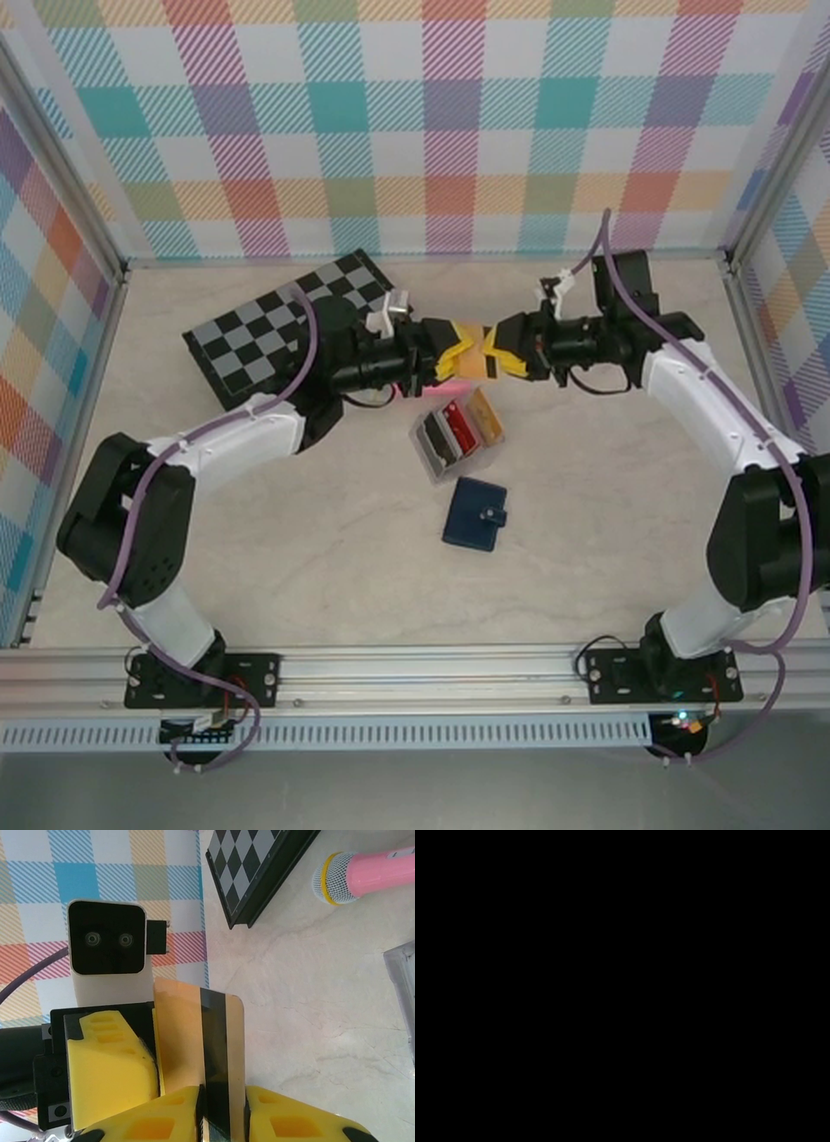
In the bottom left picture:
Query: Work out whether, in its camera frame, the gripper shifts up or down to point straight at the pink microphone seen at (386, 875).
Result: Up.
Query: The pink microphone seen at (386, 875): how far in front of the fingers, along the direction the hand points? I need it in centimeters.
Result: Approx. 18.6 cm.
Query: Is the card seen at (186, 1030) positioned less than 4 cm from the arm's fingertips?
Result: Yes.
Query: Left or right of the claw is the pink microphone seen at (386, 875)?
Result: Right.
